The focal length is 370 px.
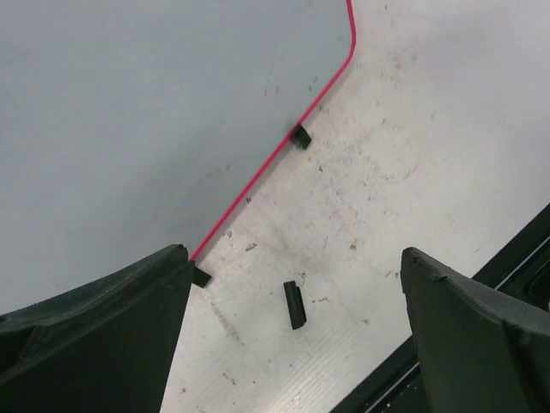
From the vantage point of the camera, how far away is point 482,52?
407mm

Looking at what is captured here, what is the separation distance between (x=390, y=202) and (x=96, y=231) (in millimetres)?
257

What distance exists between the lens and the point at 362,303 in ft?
1.113

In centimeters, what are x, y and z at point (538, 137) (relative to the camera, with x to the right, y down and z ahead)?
(29.1, -7.7, 38.6)

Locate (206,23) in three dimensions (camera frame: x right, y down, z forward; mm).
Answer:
(-42, -112, 233)

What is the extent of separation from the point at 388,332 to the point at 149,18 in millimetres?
306

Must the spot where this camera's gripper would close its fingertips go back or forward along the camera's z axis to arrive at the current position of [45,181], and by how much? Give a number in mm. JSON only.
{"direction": "forward", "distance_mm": 54}

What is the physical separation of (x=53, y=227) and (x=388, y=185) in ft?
0.926

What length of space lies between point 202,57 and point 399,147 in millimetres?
223

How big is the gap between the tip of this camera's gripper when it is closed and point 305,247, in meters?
0.201

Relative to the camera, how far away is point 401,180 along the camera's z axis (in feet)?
1.206

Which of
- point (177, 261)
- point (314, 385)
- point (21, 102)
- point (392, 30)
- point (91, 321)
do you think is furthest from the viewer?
point (392, 30)

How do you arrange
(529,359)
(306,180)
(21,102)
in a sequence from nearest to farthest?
1. (529,359)
2. (21,102)
3. (306,180)

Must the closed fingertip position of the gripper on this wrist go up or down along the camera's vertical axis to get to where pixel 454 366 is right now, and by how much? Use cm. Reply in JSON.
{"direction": "down", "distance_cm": 2.2}

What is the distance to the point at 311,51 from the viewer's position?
1.044 ft

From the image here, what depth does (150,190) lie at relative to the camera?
0.256 m

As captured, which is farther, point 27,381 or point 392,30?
point 392,30

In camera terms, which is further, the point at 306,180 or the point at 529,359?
the point at 306,180

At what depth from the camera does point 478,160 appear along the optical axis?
37.7 centimetres

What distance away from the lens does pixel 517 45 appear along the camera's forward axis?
0.411 metres

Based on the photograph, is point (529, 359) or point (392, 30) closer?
point (529, 359)

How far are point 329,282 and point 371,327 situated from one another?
5.6 cm

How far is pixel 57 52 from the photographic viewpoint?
18.2cm

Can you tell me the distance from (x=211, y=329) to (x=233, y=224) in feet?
0.310

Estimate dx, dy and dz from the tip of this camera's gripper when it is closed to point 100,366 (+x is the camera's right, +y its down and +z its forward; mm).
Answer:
(-48, 18, -60)

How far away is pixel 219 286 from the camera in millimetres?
337

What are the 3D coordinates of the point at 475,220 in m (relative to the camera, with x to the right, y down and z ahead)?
(0.205, 0.014, 0.362)
